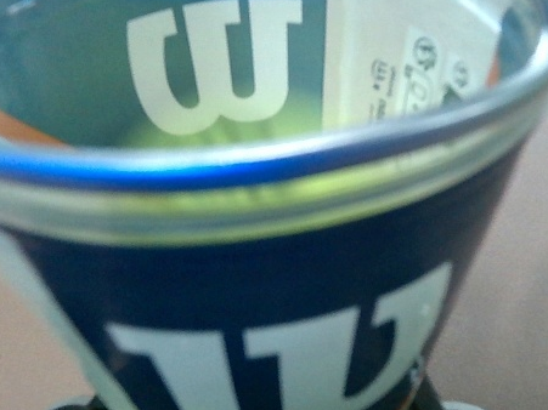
Input: Tell me the distance from the camera to the spot at (x=401, y=131). Tell me briefly.
Output: 10.0 cm.
Input: Please report the distance between the lens and the spot at (x=28, y=326). Answer in a sentence.
Output: It's 25.4 cm away.
Input: Say how much deeper the spot at (x=526, y=284) sits than the spot at (x=246, y=388). Answer in a sentence.
Output: The spot at (x=526, y=284) is farther by 18.3 cm.
Input: Length of the straight line joining the spot at (x=401, y=131) and the spot at (x=526, y=284)? Tell me briefly.
Output: approx 21.6 cm
Input: distance from camera to the spot at (x=103, y=278)? Answer in a sentence.
Output: Its depth is about 8.3 cm.
Input: I'd like the distance from the camera to the spot at (x=169, y=340). Answer in a sentence.
Output: The camera is 7.7 cm from the spot at (x=169, y=340).
Input: How far does the spot at (x=272, y=187) lie from the point of view of this shot? Tell me briefly.
Output: Roughly 7.0 cm from the viewpoint.
